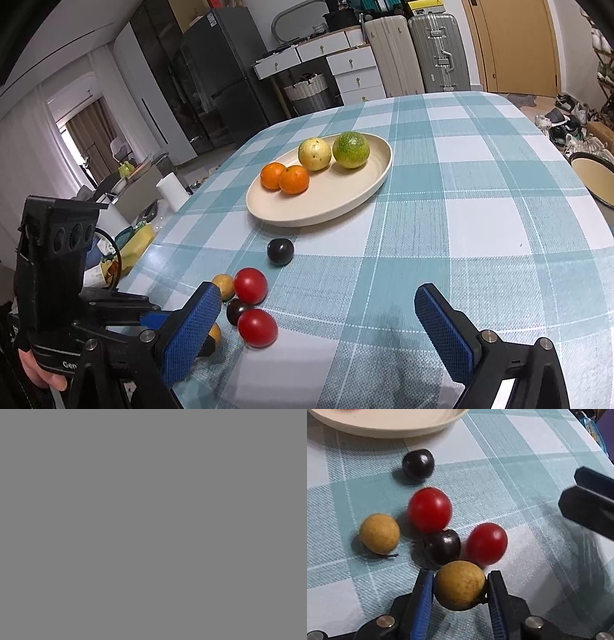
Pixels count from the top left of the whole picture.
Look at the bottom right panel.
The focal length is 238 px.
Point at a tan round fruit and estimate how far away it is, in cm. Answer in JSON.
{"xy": [460, 585], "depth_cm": 11.3}
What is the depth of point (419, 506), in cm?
15.0
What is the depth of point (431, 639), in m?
0.133
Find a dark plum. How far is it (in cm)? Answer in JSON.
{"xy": [441, 546], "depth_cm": 14.8}
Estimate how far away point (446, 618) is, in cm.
14.3
